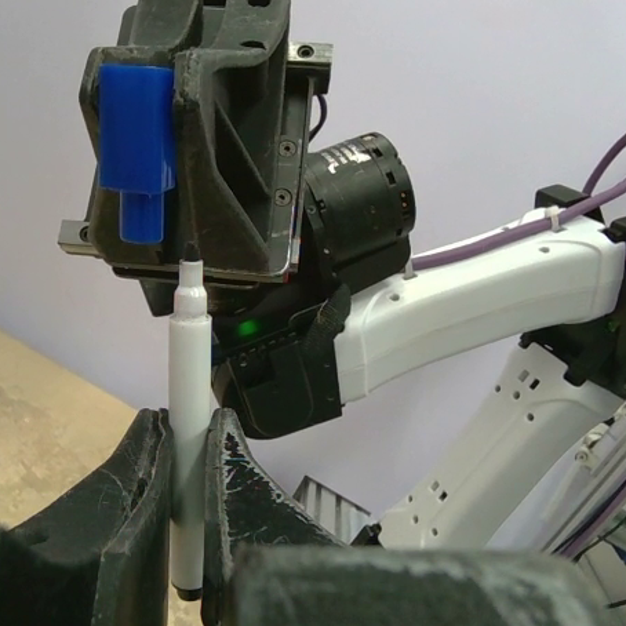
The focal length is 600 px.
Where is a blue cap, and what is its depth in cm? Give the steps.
Pixel: (137, 141)
Opposite edges: (137, 65), (137, 243)
Size in pixels = 243 - 65 = 178 px
True size ≈ 3.3 cm
Distance from the camera = focal length × true size / size in pixels = 600 × 3.3 / 178 = 11.1 cm
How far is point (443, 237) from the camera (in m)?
0.686
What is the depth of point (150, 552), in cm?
7.9
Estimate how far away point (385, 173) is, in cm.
28.0
